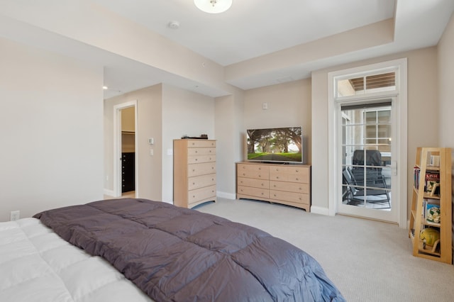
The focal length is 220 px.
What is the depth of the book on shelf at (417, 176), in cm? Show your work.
Endpoints: (416, 166), (416, 188)
Real size ≈ 26.2 cm
Size in pixels = 188 - 166 = 22 px
Depth = focal length × real size / size in pixels = 220 × 26.2 / 22 = 262.0 cm
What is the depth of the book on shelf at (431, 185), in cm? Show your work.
Endpoints: (434, 171), (432, 195)
Real size ≈ 25.4 cm
Size in pixels = √((434 - 432)² + (195 - 171)²) = 24 px
Depth = focal length × real size / size in pixels = 220 × 25.4 / 24 = 232.8 cm
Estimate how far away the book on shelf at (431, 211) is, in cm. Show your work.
Endpoints: (431, 200), (432, 223)
Real size ≈ 24.1 cm
Size in pixels = √((432 - 431)² + (223 - 200)²) = 23 px
Depth = focal length × real size / size in pixels = 220 × 24.1 / 23 = 230.5 cm
